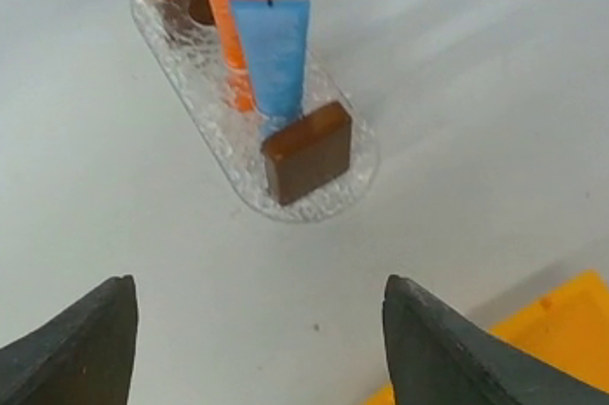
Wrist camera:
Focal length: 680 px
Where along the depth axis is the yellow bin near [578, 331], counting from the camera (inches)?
~16.4 in
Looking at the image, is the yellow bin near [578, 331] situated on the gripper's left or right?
right
